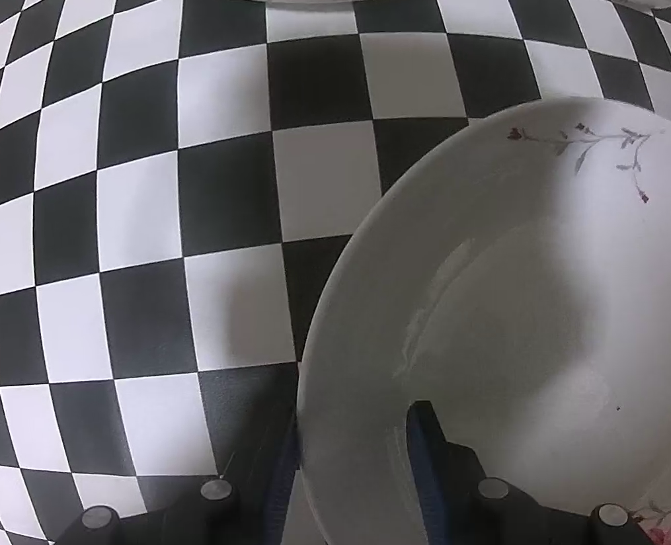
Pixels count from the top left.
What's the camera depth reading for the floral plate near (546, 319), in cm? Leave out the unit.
12.6

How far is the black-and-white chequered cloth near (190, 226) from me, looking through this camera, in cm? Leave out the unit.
13.4

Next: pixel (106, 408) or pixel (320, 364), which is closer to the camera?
pixel (320, 364)

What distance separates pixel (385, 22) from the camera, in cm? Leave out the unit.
13.9

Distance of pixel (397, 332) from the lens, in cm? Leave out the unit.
11.5

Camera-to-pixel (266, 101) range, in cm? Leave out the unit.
13.7

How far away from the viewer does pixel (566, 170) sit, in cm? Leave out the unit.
12.1

